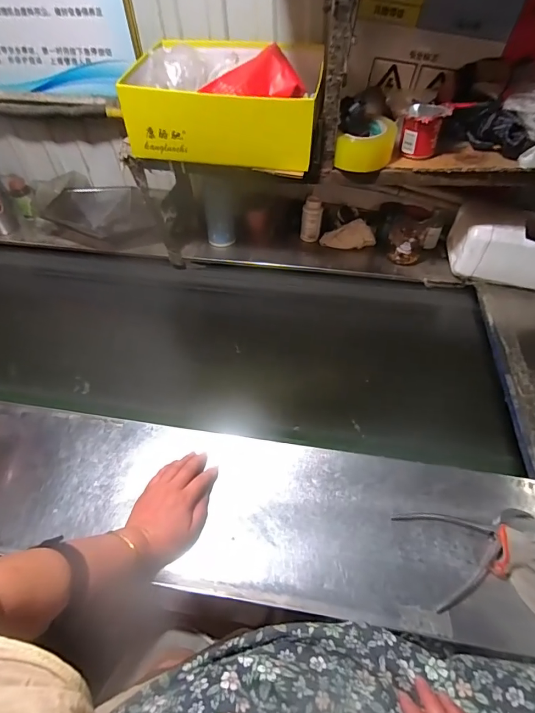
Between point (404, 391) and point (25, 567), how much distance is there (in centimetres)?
67.5

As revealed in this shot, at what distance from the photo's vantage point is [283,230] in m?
1.033

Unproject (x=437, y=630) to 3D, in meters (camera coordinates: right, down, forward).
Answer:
(0.202, 0.326, 0.482)

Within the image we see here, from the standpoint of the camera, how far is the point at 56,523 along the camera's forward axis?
56.6 centimetres

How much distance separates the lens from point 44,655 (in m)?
0.166

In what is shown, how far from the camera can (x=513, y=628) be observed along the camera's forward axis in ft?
1.714

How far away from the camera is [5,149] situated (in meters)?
1.141

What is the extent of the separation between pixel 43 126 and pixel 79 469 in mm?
962

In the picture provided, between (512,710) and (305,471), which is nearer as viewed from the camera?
(512,710)

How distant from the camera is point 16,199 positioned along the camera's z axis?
111.4 centimetres

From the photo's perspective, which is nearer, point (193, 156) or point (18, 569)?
point (18, 569)

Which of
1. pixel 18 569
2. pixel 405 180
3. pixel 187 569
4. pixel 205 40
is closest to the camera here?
pixel 18 569

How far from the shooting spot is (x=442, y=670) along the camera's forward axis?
435 millimetres

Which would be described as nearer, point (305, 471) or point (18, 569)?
point (18, 569)

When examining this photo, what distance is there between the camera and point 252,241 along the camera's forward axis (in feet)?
3.394

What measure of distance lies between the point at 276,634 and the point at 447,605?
0.221m

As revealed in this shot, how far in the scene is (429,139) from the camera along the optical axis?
28.18 inches

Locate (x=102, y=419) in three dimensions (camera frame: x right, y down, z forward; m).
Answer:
(-0.270, 0.103, 0.667)

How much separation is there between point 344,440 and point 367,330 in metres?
0.293

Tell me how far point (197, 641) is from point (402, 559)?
0.307m

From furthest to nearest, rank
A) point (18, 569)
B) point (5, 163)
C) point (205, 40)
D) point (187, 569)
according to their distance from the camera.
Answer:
point (5, 163) → point (205, 40) → point (187, 569) → point (18, 569)

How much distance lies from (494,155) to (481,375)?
405 mm

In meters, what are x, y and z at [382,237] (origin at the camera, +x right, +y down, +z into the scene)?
(0.292, -0.302, 1.029)
